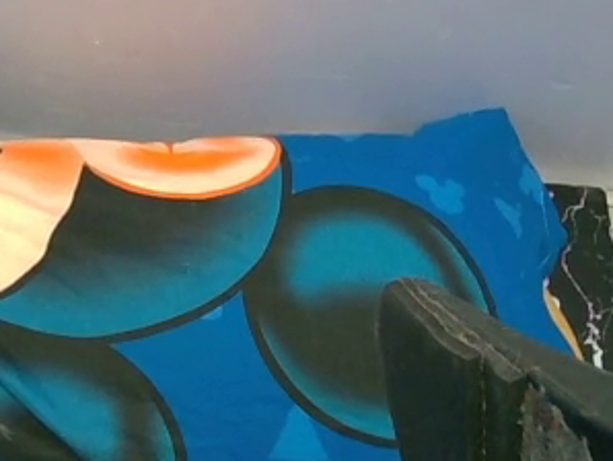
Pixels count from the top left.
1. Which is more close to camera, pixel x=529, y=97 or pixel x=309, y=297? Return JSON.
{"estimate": "pixel x=309, y=297"}
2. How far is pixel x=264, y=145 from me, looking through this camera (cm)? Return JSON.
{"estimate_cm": 54.9}
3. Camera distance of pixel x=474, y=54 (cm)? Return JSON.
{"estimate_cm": 63.9}
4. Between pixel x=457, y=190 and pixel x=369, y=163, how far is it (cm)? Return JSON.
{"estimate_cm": 6.0}
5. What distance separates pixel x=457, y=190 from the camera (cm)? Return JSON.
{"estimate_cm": 54.3}
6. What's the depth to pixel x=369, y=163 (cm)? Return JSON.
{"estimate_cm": 53.7}
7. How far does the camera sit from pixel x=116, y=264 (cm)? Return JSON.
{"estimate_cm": 47.7}
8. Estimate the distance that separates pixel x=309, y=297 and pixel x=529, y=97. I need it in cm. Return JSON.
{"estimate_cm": 30.5}
